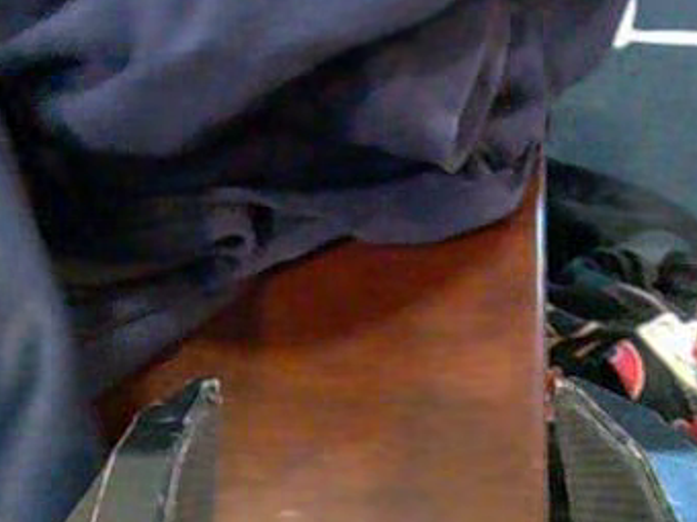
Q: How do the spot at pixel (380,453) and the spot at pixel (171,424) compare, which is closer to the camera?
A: spot at pixel (171,424)
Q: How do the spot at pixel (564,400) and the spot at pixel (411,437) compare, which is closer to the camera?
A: spot at pixel (564,400)
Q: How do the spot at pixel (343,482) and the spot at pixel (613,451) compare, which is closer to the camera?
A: spot at pixel (613,451)
